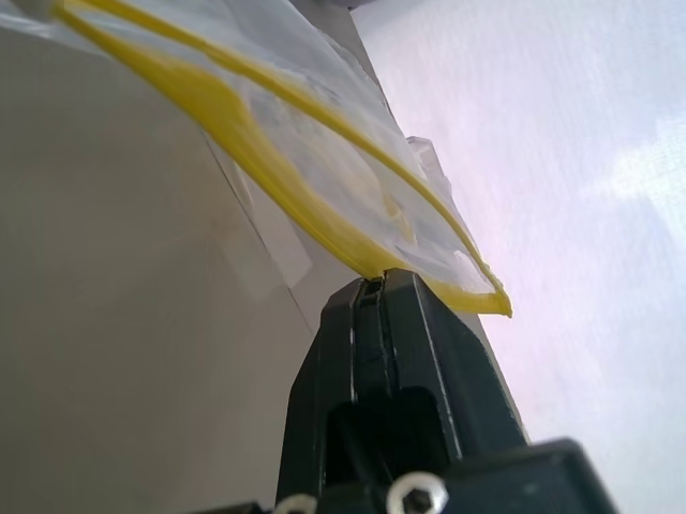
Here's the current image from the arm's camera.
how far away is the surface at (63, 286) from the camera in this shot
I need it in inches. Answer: 4.6 in
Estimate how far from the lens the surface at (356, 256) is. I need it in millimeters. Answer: 96 mm
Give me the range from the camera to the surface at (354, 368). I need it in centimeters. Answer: 6.6 cm
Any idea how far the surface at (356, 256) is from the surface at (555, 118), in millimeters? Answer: 696 mm
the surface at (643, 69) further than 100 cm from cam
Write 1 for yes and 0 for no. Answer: 0
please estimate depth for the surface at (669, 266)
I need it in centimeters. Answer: 67.8 cm
